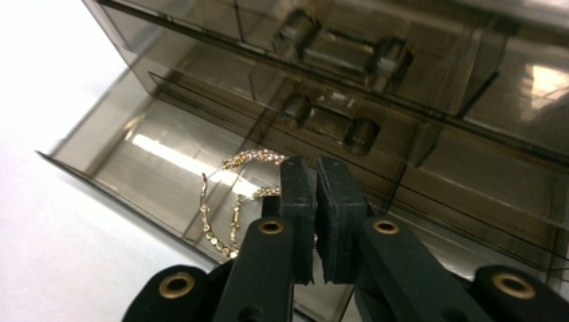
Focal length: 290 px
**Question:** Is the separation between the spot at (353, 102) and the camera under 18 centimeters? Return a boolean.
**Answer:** true

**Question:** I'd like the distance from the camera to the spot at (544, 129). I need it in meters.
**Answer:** about 0.075 meters

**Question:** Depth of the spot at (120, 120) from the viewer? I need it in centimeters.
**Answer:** about 16.2 centimeters

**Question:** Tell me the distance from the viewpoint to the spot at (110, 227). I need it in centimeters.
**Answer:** about 14.8 centimeters

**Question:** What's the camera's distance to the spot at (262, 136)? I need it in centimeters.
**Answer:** about 16.5 centimeters

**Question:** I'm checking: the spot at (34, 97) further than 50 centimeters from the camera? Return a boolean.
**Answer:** false

